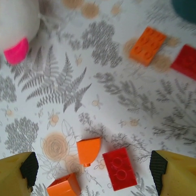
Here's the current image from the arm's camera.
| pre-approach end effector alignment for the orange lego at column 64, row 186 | left: 3.6 cm, down: 11.7 cm |
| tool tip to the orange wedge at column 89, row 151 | 11.5 cm |
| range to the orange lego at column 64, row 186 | 20.3 cm |
